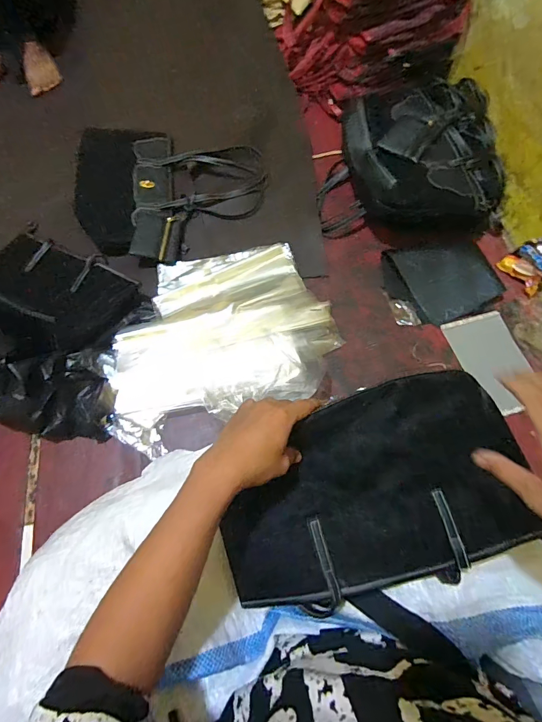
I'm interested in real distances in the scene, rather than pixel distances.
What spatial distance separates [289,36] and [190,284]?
89.7 cm

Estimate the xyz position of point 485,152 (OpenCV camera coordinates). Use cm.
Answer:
(51.1, -50.2, 89.2)

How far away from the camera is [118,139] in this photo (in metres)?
0.95

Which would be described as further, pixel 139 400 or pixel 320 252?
pixel 320 252

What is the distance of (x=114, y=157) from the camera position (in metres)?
0.94

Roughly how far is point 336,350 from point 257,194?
1.459 ft

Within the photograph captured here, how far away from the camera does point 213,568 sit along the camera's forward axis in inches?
19.34

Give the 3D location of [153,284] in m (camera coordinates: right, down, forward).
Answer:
(-0.268, -0.176, 0.829)

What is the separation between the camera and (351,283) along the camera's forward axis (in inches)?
33.43

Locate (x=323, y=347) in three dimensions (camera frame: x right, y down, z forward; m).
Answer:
(0.107, -0.032, 0.794)

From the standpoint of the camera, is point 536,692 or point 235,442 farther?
point 536,692

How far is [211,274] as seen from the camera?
2.792ft

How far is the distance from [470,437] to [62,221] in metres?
0.95

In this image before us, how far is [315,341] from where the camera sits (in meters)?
0.79

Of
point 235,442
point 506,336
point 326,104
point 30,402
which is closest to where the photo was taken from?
point 235,442

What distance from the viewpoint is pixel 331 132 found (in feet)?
3.46

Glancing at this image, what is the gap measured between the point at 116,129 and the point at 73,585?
1050 millimetres

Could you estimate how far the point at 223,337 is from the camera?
2.445 ft

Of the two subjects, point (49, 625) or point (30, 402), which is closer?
point (49, 625)

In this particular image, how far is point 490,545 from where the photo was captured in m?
0.44

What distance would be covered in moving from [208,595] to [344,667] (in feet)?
0.62

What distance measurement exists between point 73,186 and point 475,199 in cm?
95.0

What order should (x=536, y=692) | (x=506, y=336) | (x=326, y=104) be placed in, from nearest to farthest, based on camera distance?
(x=536, y=692)
(x=506, y=336)
(x=326, y=104)
